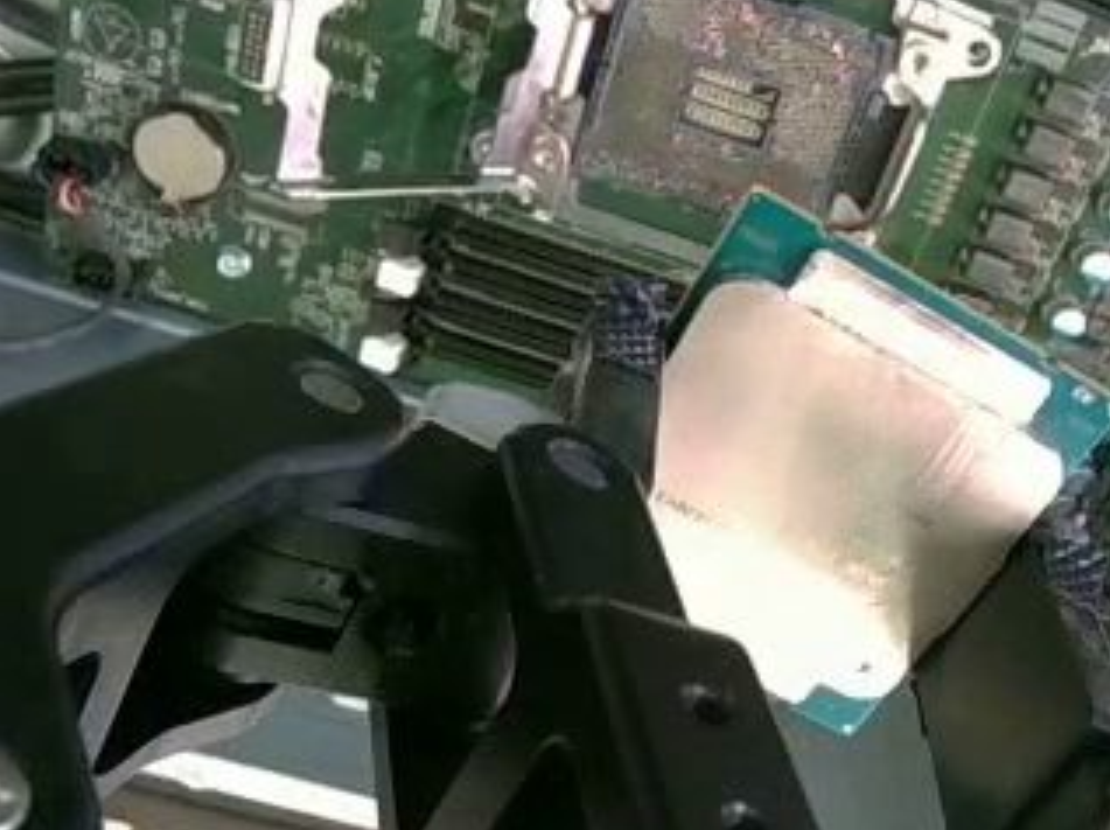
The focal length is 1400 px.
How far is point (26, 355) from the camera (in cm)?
30.4
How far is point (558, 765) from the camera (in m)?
0.088
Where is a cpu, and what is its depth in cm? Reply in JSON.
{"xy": [828, 534], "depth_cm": 14.4}
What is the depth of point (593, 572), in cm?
10.0
